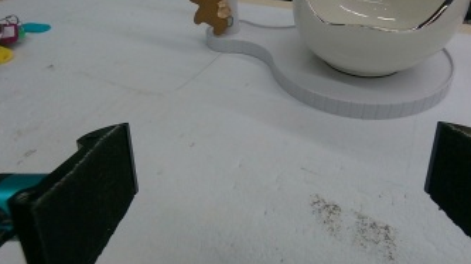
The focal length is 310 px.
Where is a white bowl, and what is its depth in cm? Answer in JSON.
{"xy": [384, 13], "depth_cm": 28.9}
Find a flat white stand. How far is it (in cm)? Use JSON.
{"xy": [372, 95], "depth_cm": 24.9}
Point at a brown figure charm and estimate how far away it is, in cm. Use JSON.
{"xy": [210, 7], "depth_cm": 31.9}
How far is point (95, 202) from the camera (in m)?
0.069
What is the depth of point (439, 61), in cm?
28.3
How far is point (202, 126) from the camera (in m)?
0.251
